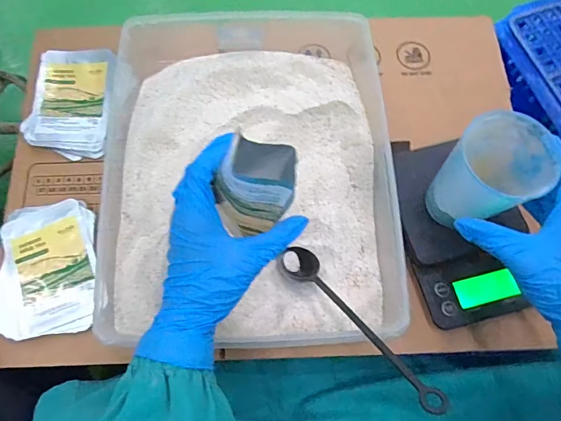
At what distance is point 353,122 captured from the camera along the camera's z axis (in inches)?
19.59

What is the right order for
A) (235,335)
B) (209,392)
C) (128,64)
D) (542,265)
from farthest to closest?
(128,64) → (235,335) → (542,265) → (209,392)

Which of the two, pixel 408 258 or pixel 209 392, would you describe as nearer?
pixel 209 392

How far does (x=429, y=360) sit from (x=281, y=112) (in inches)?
12.87

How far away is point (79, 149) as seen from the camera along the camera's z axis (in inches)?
19.82

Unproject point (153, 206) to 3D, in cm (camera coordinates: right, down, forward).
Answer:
(-13.4, -0.5, 45.4)

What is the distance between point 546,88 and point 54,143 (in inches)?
24.81

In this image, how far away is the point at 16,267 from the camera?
45.1 centimetres

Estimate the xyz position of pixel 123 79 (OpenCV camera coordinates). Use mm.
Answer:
(-192, -160, 523)

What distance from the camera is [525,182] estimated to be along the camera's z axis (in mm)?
408

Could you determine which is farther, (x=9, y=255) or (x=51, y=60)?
(x=51, y=60)

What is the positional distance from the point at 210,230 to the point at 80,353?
9.70 inches

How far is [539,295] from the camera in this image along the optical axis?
358mm

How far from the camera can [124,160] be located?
0.470m

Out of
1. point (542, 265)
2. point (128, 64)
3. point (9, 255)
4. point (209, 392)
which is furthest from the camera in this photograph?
point (128, 64)

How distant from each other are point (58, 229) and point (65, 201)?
32mm

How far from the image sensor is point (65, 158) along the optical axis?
502 mm

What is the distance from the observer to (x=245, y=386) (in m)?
0.459

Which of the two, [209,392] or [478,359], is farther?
[478,359]

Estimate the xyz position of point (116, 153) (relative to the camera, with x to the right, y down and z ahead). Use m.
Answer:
(-0.183, -0.064, 0.478)

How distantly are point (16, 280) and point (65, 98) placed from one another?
0.748 ft

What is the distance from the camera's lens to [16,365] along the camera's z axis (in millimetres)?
432

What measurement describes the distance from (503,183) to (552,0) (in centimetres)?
40.7
